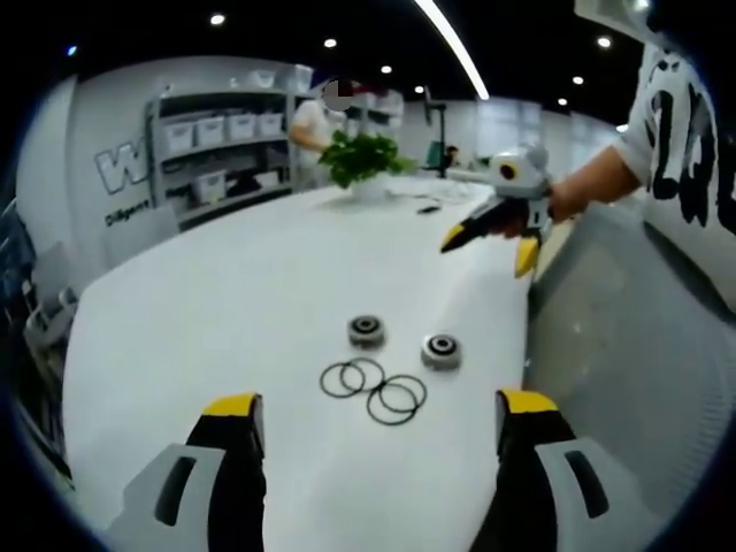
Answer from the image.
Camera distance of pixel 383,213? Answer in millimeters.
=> 796 mm
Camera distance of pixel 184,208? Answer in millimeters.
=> 1897 mm
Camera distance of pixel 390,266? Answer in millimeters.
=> 440 mm
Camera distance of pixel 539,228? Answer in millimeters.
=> 252 mm
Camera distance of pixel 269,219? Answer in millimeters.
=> 833 mm
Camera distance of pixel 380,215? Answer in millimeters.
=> 774 mm
